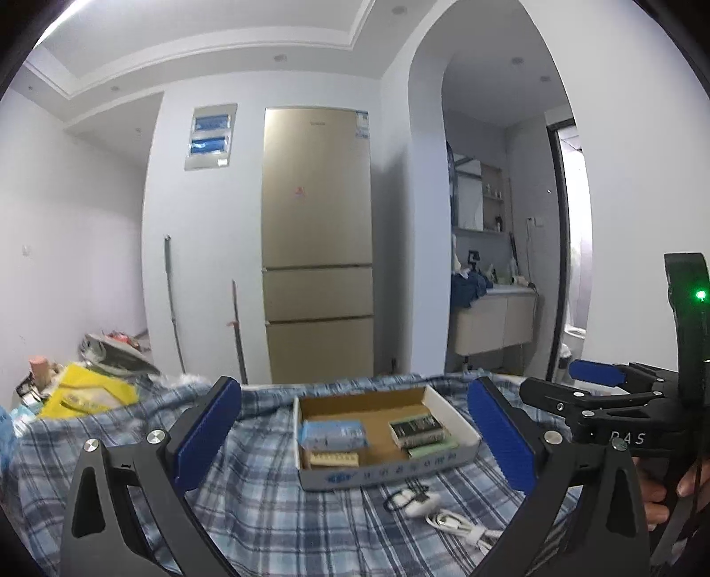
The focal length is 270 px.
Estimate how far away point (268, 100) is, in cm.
148.1
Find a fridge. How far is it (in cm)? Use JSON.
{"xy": [316, 207], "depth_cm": 120.9}
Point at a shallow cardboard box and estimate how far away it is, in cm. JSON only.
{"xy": [395, 465], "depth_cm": 28.0}
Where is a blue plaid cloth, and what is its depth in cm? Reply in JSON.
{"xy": [272, 527], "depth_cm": 20.5}
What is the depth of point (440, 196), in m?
1.424
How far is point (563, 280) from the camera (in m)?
1.643
